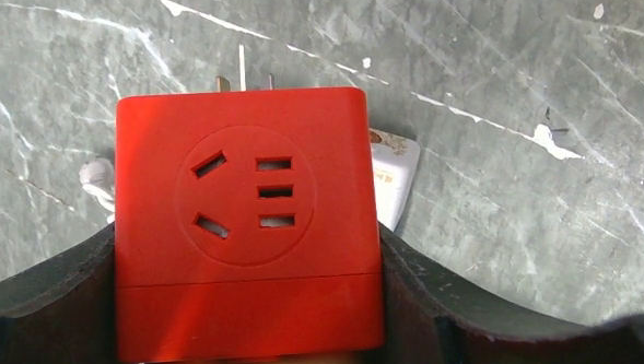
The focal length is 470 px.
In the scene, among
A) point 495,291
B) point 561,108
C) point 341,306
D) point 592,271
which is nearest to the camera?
point 341,306

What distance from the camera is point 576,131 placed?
316mm

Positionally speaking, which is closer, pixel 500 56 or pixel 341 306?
pixel 341 306

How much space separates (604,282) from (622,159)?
0.086 m

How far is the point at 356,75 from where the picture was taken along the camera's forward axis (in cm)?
34.4

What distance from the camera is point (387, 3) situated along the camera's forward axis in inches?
12.75

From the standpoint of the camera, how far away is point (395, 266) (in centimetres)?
10.1

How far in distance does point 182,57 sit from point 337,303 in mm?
327

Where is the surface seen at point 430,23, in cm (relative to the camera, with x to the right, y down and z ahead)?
(7.2, -10.7, 32.1)

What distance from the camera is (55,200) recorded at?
1.508ft

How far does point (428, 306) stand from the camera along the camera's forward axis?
0.264ft

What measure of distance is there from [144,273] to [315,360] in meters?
0.040

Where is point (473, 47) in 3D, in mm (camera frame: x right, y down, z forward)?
(100, -89, 318)

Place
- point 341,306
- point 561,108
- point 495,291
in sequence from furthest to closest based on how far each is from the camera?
point 495,291, point 561,108, point 341,306

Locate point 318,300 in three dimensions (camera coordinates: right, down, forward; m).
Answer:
(-0.001, 0.025, 0.100)

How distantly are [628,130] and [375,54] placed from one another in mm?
165

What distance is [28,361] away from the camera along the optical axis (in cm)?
6.5

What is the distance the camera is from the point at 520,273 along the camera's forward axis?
0.352m

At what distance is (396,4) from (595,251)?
0.214 m

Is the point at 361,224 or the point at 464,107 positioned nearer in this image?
the point at 361,224

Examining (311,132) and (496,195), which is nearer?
(311,132)

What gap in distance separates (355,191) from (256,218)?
0.073 feet

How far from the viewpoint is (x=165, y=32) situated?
37.5 centimetres
